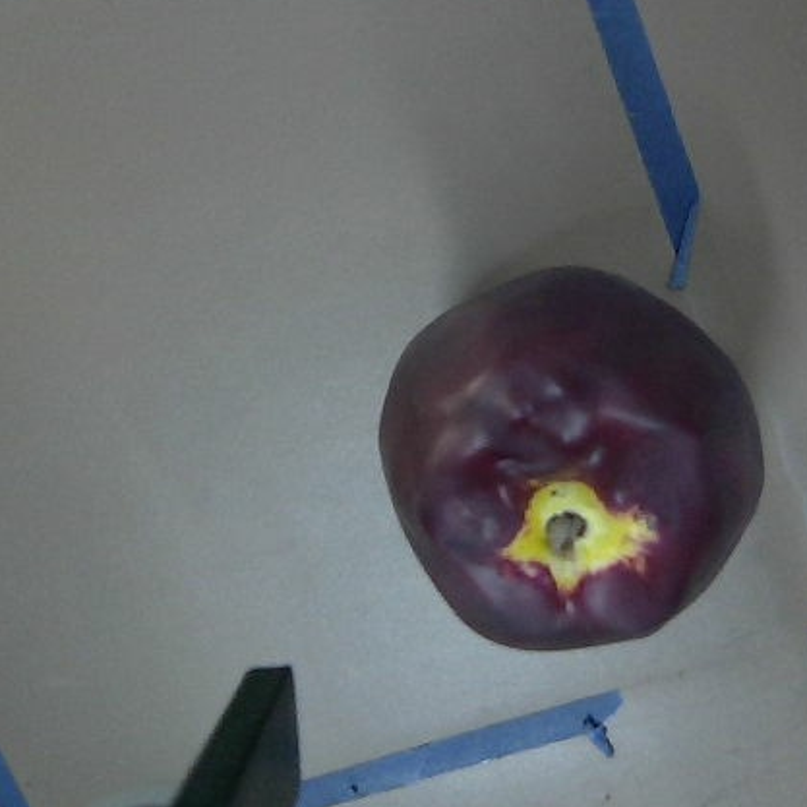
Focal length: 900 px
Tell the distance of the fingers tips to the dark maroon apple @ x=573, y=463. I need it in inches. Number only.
1.6

